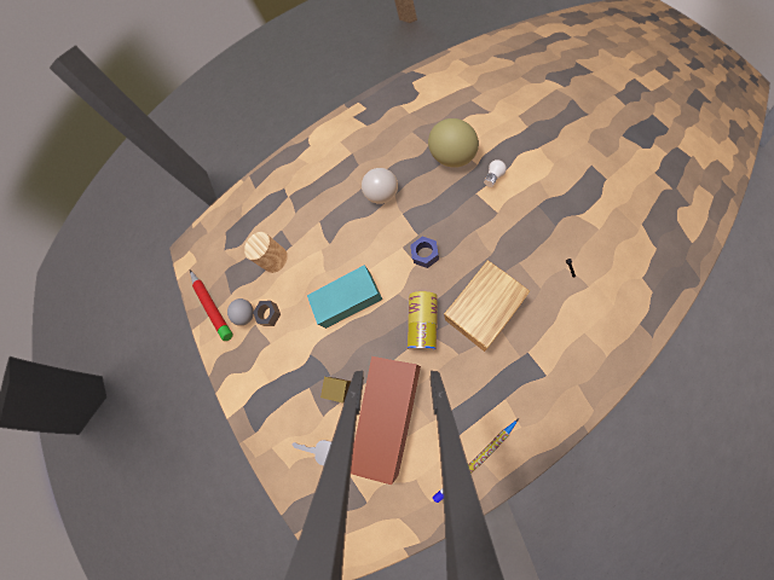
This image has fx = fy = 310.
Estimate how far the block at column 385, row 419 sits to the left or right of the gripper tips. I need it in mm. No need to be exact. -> 7 millimetres left
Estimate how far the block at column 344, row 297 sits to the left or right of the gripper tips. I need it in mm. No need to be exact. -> 49 millimetres left
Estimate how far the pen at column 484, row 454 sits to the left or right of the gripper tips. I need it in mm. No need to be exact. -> 79 millimetres right
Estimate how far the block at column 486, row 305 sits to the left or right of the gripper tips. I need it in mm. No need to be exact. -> 77 millimetres right
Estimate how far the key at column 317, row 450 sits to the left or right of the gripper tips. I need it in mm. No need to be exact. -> 74 millimetres left
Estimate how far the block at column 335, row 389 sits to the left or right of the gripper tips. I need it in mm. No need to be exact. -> 52 millimetres left
